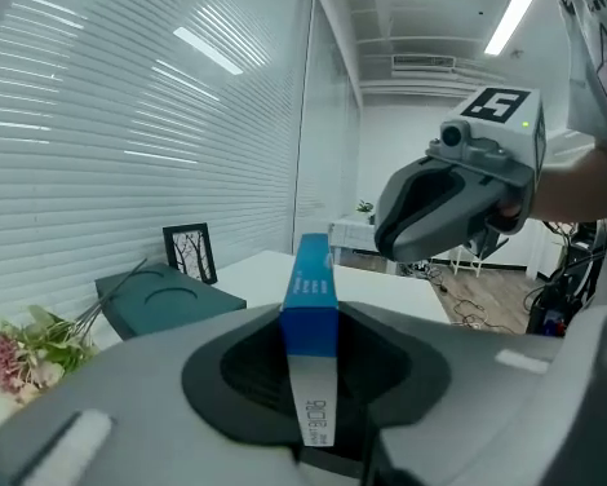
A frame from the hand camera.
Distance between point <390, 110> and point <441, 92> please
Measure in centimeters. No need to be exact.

89 cm

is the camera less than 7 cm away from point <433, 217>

no

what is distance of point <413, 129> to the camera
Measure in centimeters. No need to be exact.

254 cm

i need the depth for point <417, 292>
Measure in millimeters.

523 mm

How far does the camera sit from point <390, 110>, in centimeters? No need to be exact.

258 cm

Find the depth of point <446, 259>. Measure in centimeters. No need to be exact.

287 cm

